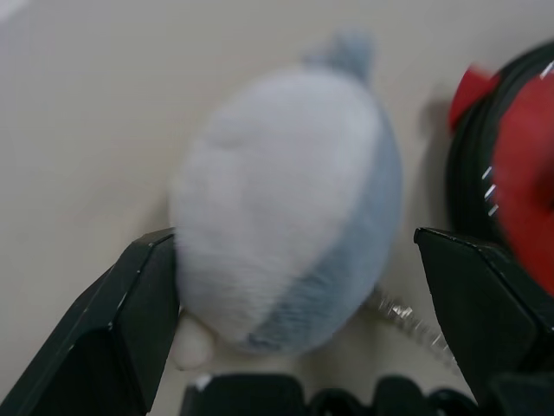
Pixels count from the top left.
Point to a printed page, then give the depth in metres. No printed page in view.
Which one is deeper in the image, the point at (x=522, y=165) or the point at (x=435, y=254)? The point at (x=522, y=165).
